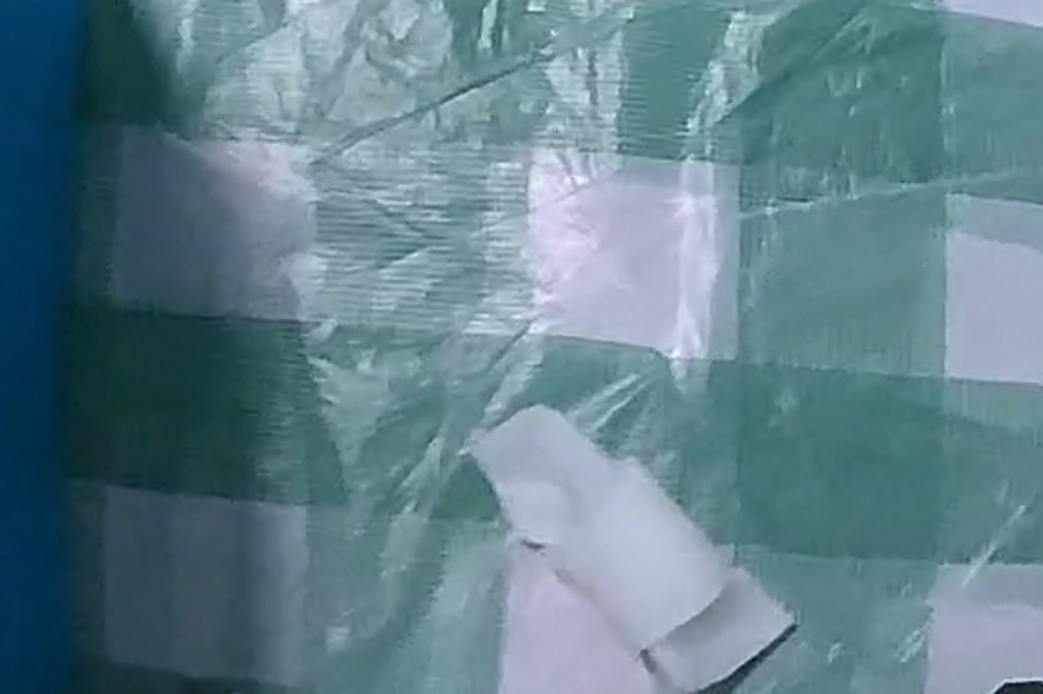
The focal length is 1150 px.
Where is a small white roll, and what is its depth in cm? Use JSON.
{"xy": [627, 562], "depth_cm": 16.6}
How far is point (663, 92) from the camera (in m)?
0.179
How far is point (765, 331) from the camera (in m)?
0.180
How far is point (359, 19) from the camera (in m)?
0.177
